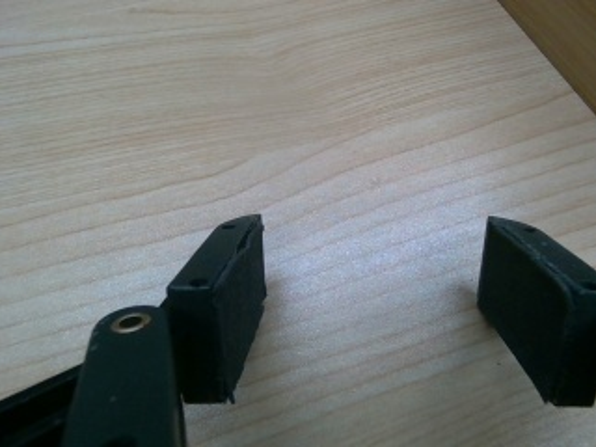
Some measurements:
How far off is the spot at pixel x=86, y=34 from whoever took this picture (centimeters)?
~17.2 centimeters

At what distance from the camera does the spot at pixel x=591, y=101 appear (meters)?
~0.133 meters

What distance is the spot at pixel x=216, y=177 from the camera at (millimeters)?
~130 millimeters

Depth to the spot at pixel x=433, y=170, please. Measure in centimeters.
~12.5 centimeters

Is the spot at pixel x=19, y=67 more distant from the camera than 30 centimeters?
Nope

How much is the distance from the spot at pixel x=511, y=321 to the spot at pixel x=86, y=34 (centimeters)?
~18.7 centimeters

